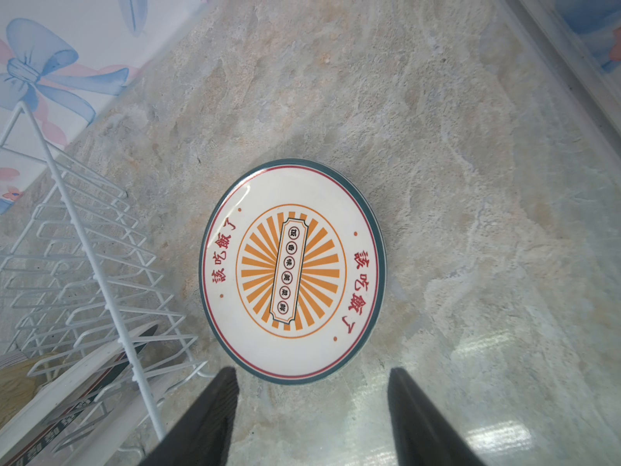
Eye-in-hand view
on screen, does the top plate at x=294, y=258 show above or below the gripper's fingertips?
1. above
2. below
1.
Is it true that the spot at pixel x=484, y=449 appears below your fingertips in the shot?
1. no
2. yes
2.
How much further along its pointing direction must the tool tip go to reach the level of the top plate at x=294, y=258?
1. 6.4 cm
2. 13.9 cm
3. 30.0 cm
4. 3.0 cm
2.
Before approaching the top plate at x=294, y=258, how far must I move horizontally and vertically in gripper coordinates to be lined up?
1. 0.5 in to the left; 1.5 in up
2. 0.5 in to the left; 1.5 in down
2.
